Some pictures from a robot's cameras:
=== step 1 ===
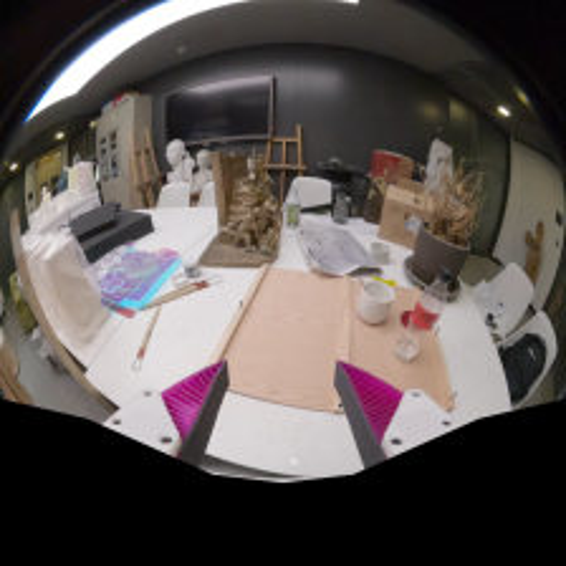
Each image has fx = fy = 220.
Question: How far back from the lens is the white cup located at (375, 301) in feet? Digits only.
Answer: 1.6

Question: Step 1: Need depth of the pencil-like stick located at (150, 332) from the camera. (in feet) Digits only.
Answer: 1.6

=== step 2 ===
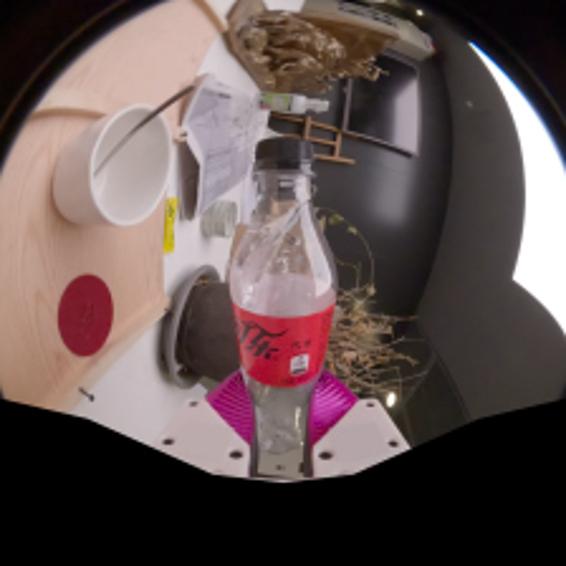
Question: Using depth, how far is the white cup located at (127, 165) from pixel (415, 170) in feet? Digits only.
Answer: 8.8

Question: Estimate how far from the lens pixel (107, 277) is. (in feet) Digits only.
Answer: 0.6

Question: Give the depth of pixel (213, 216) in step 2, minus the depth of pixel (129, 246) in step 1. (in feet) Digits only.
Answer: -1.4

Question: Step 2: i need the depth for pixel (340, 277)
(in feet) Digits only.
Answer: 8.3

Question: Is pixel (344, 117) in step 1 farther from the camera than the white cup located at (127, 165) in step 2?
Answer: Yes

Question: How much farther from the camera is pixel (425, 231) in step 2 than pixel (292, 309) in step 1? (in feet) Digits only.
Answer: 5.3

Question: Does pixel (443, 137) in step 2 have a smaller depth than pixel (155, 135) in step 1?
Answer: Yes

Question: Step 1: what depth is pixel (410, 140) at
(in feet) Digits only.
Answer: 6.2

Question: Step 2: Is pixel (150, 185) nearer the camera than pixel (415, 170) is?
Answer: Yes

